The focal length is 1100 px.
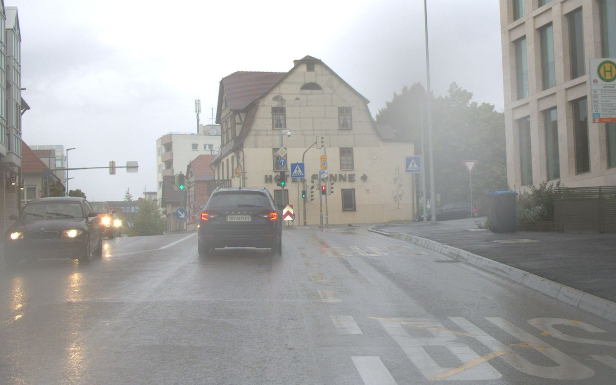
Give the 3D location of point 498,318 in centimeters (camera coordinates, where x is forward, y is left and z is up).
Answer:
(1231, -216, -144)

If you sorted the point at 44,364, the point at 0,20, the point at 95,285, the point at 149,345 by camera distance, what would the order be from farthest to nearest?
1. the point at 0,20
2. the point at 95,285
3. the point at 149,345
4. the point at 44,364

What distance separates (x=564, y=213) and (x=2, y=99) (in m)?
21.0

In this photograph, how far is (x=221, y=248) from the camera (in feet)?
73.0

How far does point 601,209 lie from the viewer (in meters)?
29.5

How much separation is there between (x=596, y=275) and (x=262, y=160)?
64.6 meters

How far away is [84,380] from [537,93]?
44.1m

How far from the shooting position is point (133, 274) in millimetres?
18128

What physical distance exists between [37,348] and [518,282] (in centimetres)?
843

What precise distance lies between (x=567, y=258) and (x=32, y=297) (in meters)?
9.05

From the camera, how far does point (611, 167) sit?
4412 centimetres

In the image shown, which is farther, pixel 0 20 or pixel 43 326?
pixel 0 20

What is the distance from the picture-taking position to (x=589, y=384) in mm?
8370

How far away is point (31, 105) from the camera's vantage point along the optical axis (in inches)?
1846

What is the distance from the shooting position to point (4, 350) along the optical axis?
32.9 ft

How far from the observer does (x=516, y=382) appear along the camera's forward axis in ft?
27.6

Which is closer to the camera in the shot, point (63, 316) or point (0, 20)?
point (63, 316)

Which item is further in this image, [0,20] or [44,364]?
[0,20]

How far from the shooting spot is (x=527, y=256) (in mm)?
19686

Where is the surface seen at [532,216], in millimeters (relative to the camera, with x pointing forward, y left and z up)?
(31429, -6470, -788)

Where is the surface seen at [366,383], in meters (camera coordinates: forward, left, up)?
(8.28, -0.45, -1.46)

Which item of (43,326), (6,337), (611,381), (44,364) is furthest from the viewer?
(43,326)

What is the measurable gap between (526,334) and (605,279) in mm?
4565
